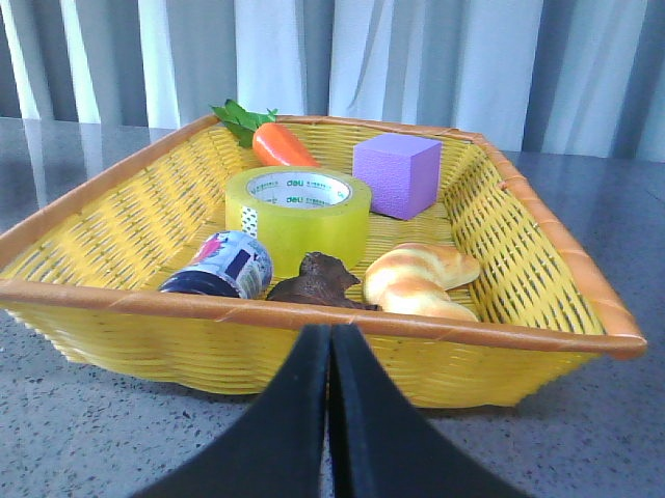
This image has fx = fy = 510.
gripper lateral delta to the yellow basket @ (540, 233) - 12 cm right
the tape distance (gripper tips) - 23 cm
